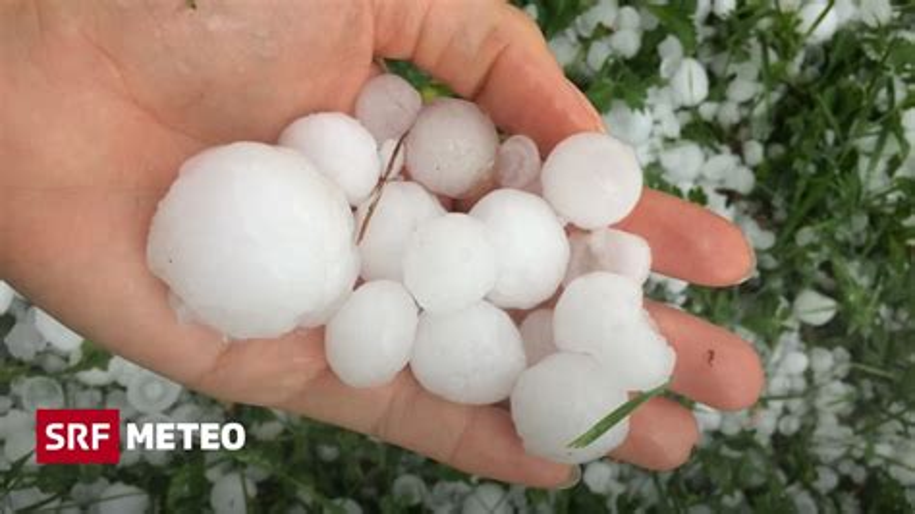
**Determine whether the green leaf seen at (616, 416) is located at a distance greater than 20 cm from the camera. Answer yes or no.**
yes

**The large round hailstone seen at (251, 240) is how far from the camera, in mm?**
~384 mm

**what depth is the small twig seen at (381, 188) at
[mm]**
~415 mm

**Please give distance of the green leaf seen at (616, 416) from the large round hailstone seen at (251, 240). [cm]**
~8.9 cm

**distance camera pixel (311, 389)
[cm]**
~41.7 cm

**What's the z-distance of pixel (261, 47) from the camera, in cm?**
~41.1 cm

